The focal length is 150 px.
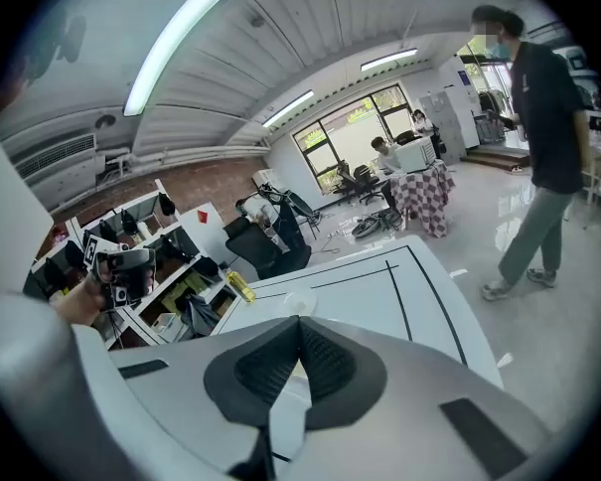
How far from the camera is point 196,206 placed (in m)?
2.34

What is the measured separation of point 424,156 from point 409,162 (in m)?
0.16

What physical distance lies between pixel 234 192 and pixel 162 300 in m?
2.69

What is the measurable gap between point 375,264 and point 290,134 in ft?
16.28

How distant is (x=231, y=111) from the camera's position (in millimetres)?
2206

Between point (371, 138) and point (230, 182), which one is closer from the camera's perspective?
point (230, 182)

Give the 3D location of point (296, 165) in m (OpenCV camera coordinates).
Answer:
(-0.118, -2.356, 4.433)

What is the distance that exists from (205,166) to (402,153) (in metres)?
3.46

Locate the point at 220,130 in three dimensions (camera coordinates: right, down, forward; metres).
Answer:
(-1.724, -2.388, 2.593)

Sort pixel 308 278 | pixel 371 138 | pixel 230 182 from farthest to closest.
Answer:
pixel 371 138, pixel 230 182, pixel 308 278

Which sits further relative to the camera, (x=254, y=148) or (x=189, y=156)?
(x=254, y=148)

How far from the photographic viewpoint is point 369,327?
0.912ft

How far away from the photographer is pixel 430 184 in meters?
1.16

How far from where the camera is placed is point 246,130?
10.377ft

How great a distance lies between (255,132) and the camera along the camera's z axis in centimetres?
352.7

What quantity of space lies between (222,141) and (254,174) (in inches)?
46.79

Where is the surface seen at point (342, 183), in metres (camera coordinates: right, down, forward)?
(1.198, -1.640, 4.090)

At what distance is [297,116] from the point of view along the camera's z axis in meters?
3.73

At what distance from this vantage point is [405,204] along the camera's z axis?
1.45m

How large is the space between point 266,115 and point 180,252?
139.66 inches

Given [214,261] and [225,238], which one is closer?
[214,261]

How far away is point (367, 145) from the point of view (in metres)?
3.88

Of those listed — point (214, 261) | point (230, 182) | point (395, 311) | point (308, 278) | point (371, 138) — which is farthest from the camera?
point (371, 138)
